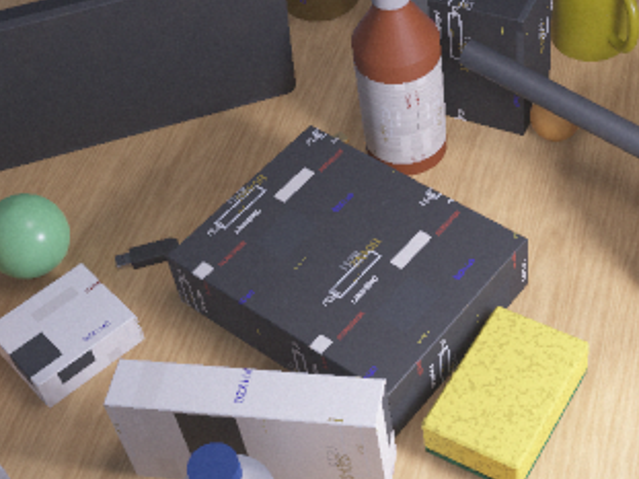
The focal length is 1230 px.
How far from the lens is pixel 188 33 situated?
0.973 m

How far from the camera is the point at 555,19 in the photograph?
1074 millimetres

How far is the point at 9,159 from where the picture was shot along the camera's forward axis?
1.068m

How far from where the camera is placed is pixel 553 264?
0.942 metres

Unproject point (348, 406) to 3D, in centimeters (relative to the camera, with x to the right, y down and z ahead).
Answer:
(1.8, 10.4, 77.5)

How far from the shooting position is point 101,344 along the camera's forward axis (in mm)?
917

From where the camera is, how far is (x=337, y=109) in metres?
1.081

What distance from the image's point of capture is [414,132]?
0.983 metres

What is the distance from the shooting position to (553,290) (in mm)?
926

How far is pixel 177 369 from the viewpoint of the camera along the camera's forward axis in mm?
810
